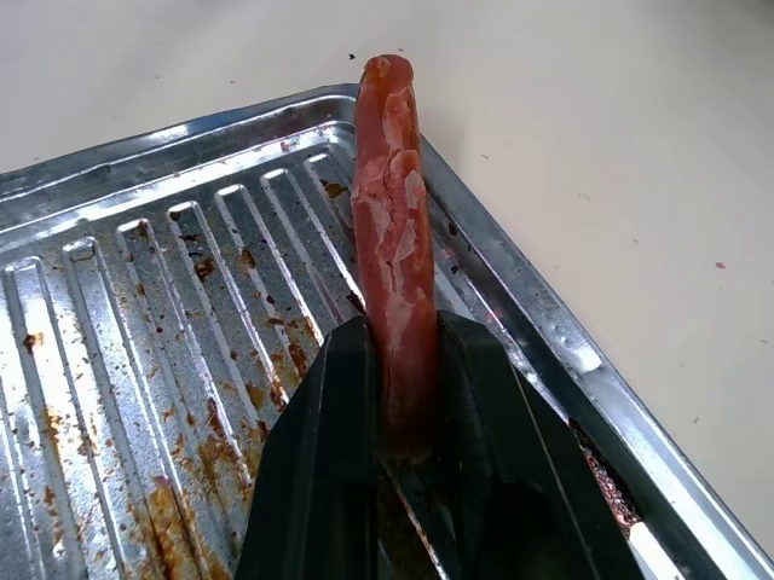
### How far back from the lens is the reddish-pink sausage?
~99 mm.

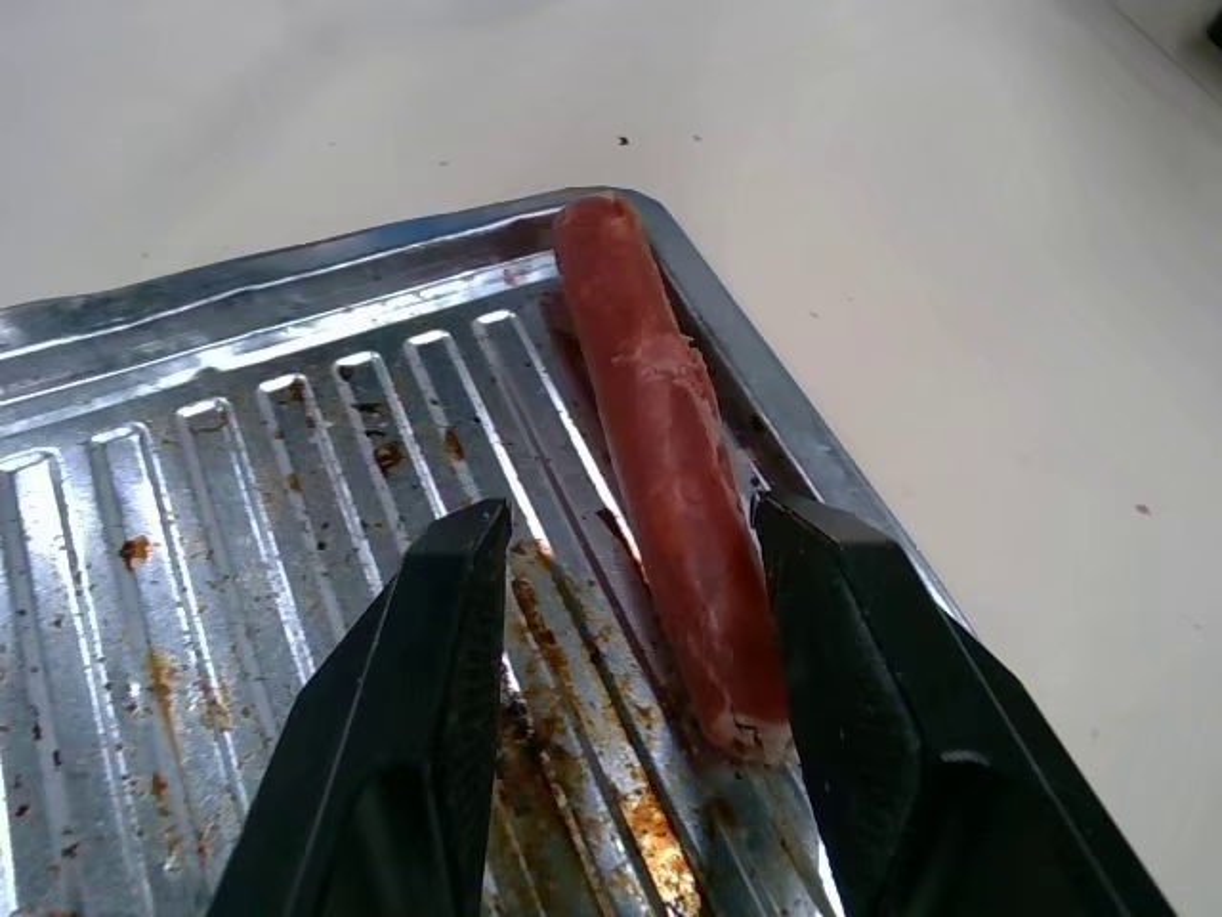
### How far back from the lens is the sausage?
~112 mm.

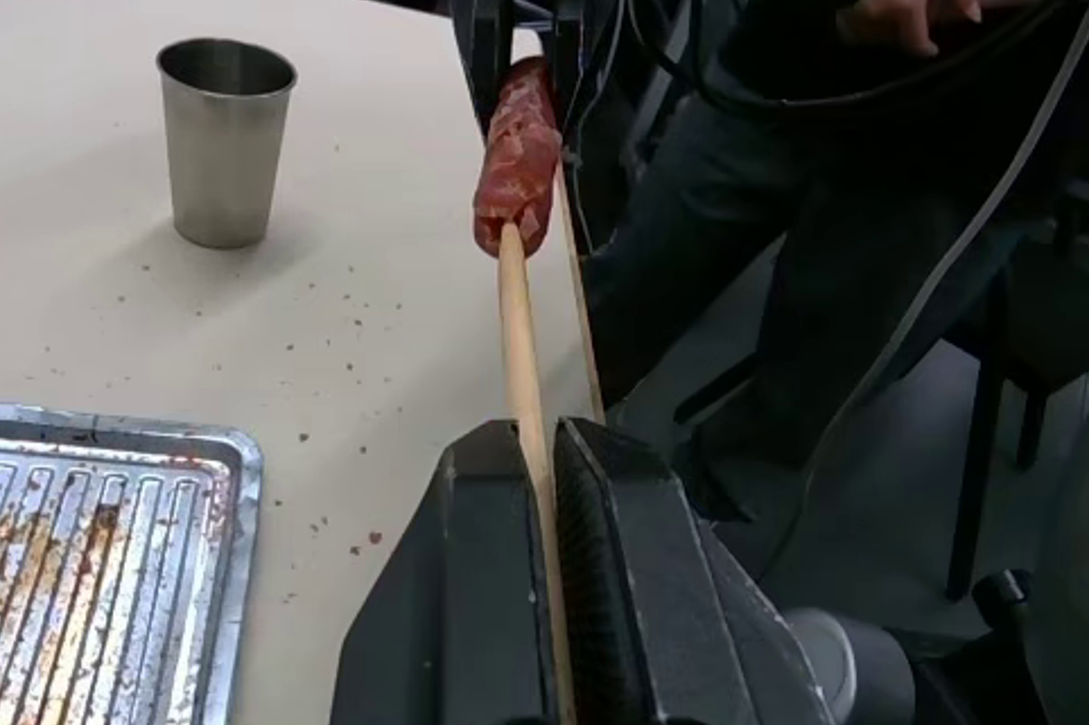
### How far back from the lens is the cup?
~413 mm.

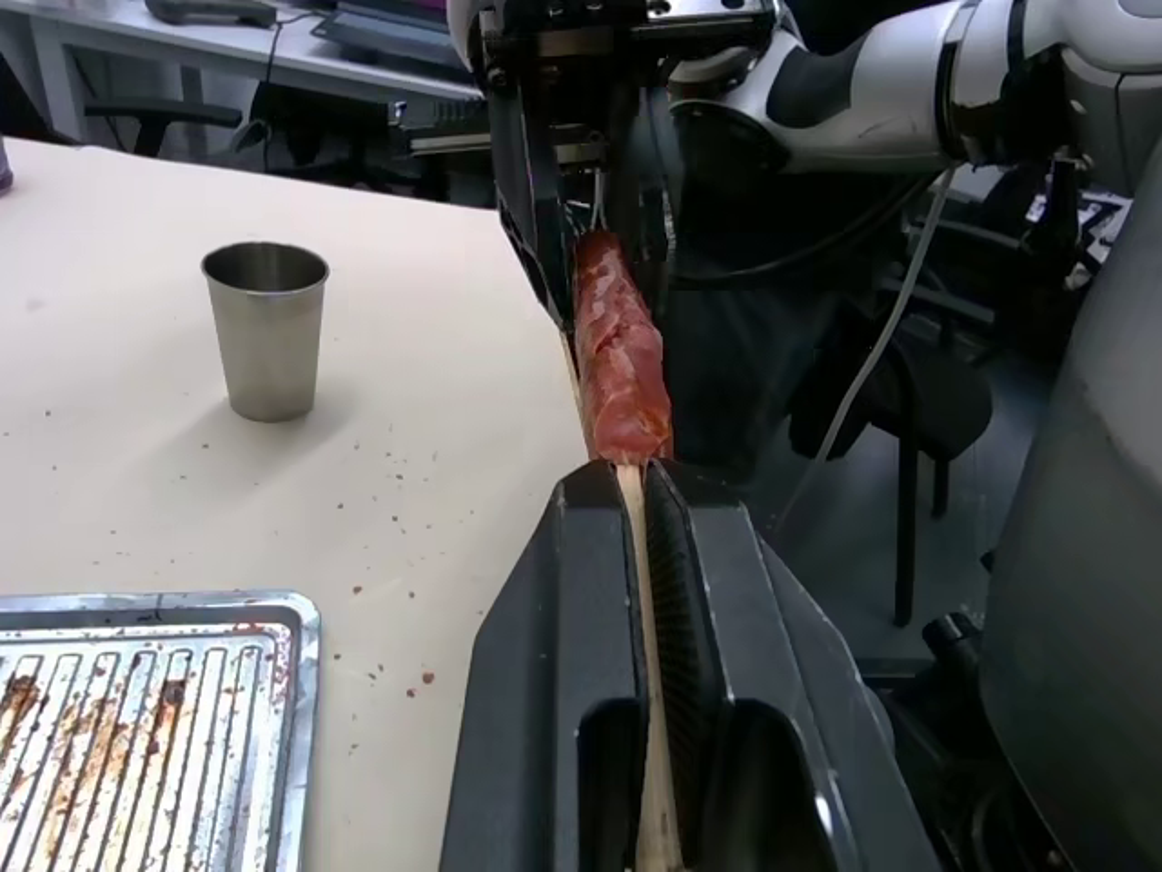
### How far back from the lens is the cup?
~345 mm.

